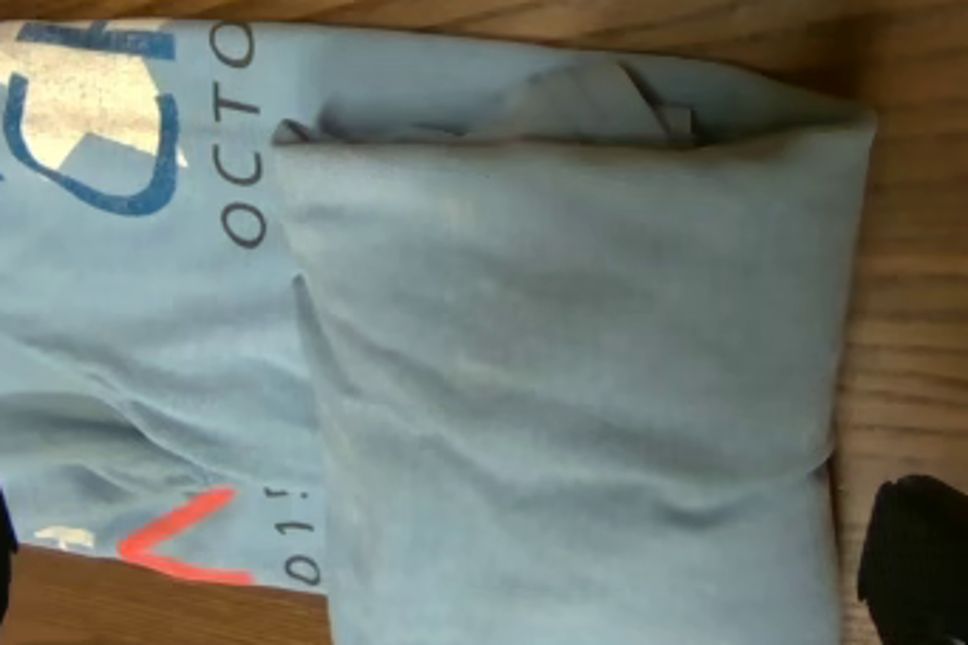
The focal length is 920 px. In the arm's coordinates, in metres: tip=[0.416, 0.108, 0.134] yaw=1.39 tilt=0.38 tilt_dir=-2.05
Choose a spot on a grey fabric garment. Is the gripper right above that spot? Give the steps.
Grey fabric garment: at (397, 360)
Going straight down, the gripper lands at: (617, 216)
Gap right in the picture ≈ -0.048 m
Gap up in the picture ≈ -0.041 m
Picture right, in the arm's axes = (cos(yaw), sin(yaw)) = (cos(1.39), sin(1.39)) = (0.180, 0.984)
Picture up, in the arm's axes = (-sin(yaw), cos(yaw)) = (-0.984, 0.180)
Move = gap right × picture right + gap up × picture up = -0.048 × (0.180, 0.984) + (-0.041) × (-0.984, 0.180) = (0.032, -0.055) m
Target = tip + move = (0.416, 0.108) + (0.032, -0.055) = (0.448, 0.053) m
Length of the move = √(0.032² + (-0.055)²) = 0.064 m
Lined up (within 0.02 m)? 0.064 ≥ 0.02, so no
